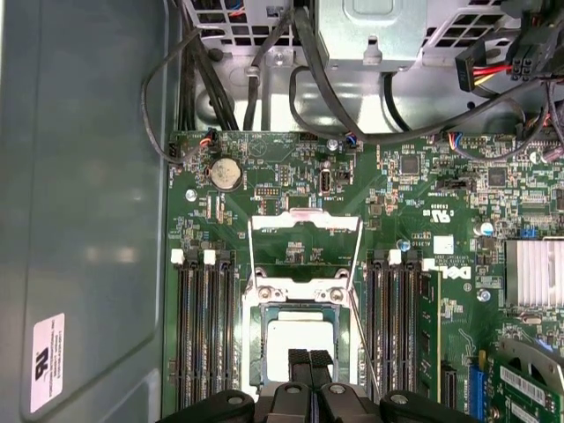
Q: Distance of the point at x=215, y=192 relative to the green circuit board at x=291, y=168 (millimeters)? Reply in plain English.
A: The straight-line distance between the green circuit board at x=291, y=168 and the point at x=215, y=192 is 53mm.
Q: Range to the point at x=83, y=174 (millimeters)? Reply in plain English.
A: The point at x=83, y=174 lies at roughly 145mm from the camera.
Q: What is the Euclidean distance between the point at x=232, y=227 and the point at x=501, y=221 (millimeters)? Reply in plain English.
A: The real-world distance between the point at x=232, y=227 and the point at x=501, y=221 is approximately 179mm.
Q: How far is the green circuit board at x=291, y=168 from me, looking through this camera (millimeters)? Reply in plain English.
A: The green circuit board at x=291, y=168 has a depth from the camera of 235mm.
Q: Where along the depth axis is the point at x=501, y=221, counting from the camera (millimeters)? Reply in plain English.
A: The picture puts the point at x=501, y=221 at a depth of 230mm.
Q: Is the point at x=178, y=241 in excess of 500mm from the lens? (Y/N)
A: N
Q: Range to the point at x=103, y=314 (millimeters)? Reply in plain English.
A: The scene depth at the point at x=103, y=314 is 162mm.
